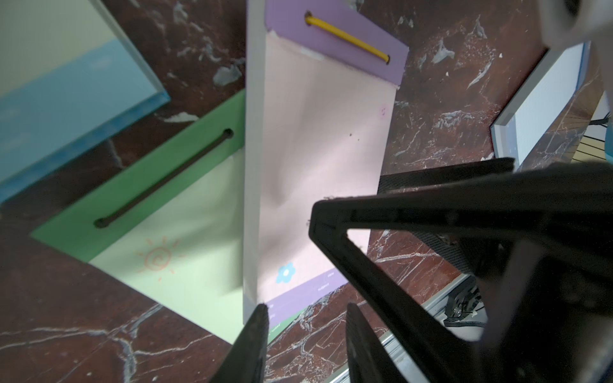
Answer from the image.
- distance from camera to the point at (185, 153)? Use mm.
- 87 millimeters.
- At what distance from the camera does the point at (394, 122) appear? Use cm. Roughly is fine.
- 16 centimeters.
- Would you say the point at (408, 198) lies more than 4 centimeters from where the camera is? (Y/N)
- Y.
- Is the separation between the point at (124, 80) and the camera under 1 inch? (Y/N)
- N.
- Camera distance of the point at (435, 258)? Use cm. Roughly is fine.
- 28 centimeters.
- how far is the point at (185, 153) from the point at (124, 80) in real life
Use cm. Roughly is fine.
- 3 centimeters.
